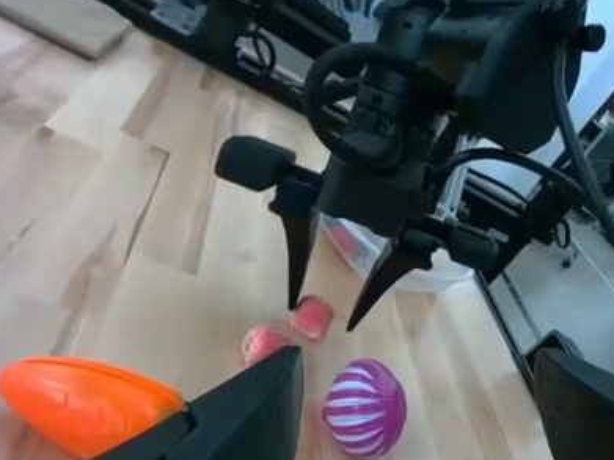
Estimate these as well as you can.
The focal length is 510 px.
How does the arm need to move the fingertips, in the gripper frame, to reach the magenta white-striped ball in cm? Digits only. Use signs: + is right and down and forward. [-1.6, 10.8, 15.1]
